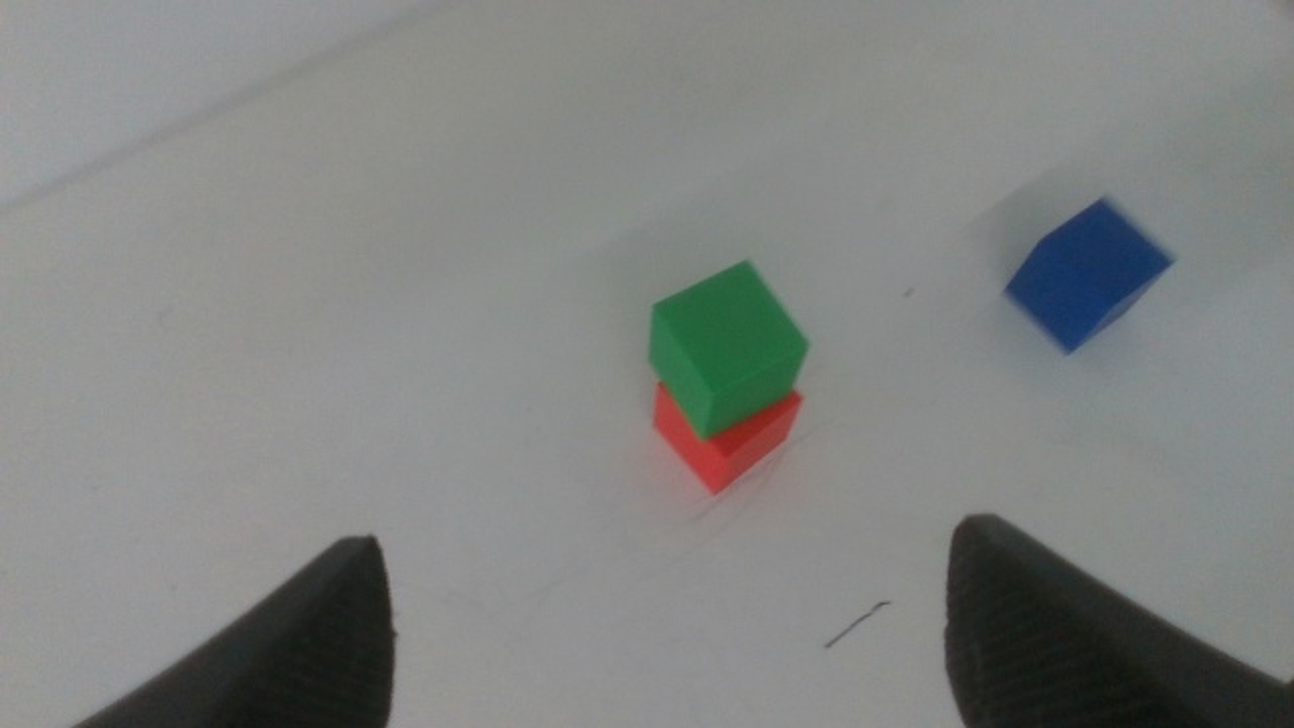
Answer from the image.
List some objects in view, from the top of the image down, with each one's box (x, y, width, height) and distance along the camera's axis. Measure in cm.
blue cube: [1007, 198, 166, 156]; 45.3 cm
green cube: [649, 261, 160, 178]; 37.6 cm
red cube: [653, 382, 150, 111]; 41.9 cm

